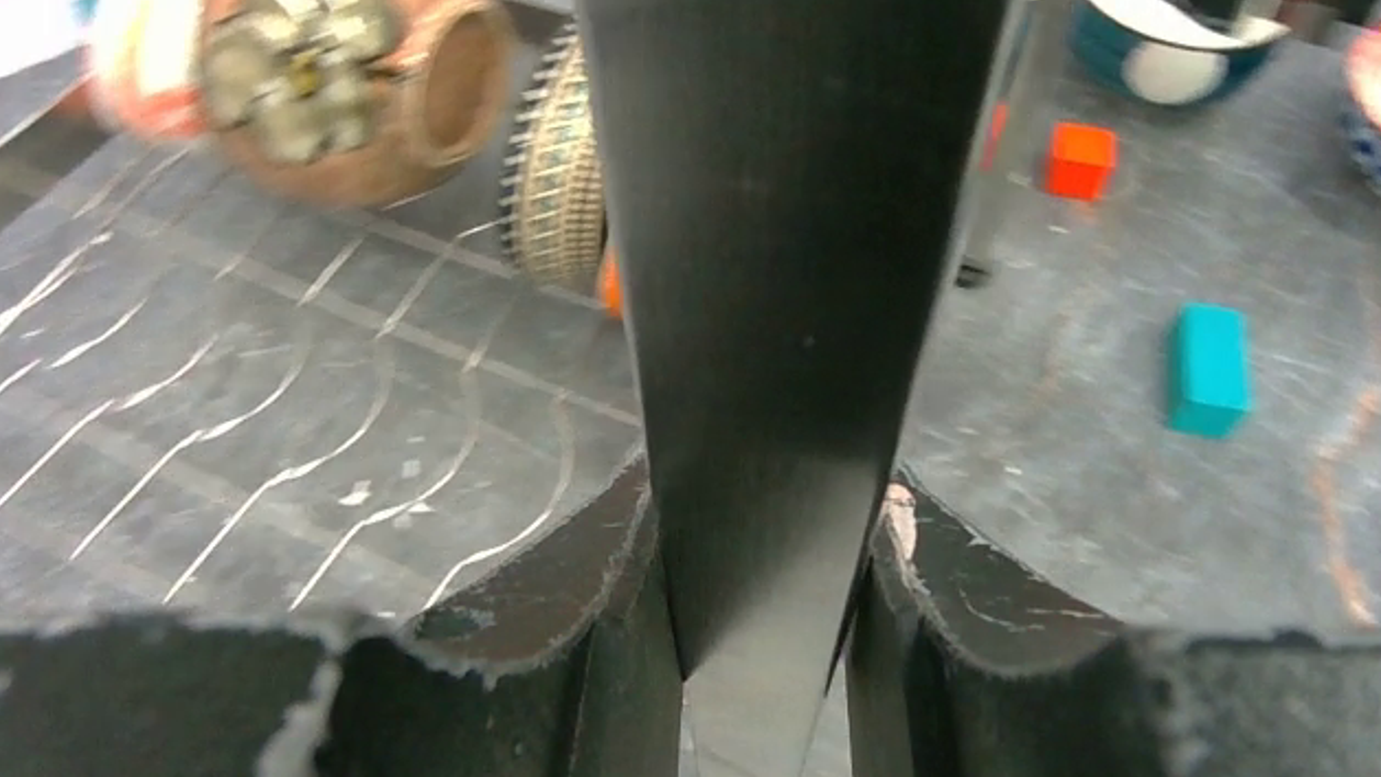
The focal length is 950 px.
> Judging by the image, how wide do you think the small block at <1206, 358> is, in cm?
Looks like 2.9 centimeters.
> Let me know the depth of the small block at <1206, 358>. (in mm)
The small block at <1206, 358> sits about 383 millimeters away.
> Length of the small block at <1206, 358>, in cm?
Roughly 5.4 centimeters.
